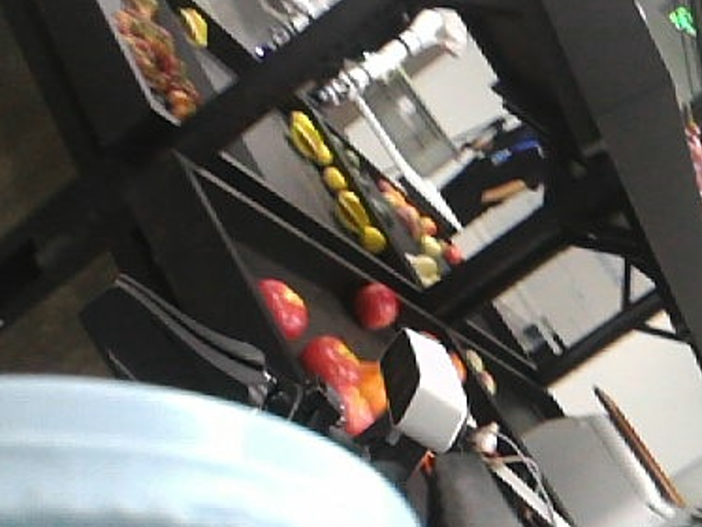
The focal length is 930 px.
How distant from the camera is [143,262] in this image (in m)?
1.413

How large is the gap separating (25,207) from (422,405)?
1.326 metres

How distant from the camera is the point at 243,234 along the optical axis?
1576mm

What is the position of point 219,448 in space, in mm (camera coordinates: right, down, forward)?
(-11, 16, 80)

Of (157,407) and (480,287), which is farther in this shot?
(480,287)

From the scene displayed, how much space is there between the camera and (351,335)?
186.8 cm

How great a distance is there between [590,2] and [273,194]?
0.763m

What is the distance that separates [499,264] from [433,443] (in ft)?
6.668

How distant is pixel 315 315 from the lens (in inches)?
68.45

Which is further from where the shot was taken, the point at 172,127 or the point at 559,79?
the point at 172,127

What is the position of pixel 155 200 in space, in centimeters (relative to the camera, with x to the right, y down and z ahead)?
(-28.3, -9.0, 137.4)

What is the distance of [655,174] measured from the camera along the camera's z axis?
4.397 ft

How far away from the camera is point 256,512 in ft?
0.260

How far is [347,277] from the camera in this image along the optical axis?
6.388ft

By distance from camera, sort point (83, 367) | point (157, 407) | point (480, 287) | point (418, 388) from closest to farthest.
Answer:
1. point (157, 407)
2. point (418, 388)
3. point (83, 367)
4. point (480, 287)

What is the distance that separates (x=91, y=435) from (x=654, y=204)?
145.6 cm

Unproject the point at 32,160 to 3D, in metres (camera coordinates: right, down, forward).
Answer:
(-0.523, -0.168, 1.584)

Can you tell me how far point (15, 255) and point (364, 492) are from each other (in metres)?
1.535

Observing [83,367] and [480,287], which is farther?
[480,287]

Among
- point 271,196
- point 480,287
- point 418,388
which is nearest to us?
point 418,388

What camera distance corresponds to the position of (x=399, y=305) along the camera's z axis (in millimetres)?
2195

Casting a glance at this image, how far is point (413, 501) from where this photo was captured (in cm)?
57.3

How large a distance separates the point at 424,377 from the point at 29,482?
30.2 centimetres
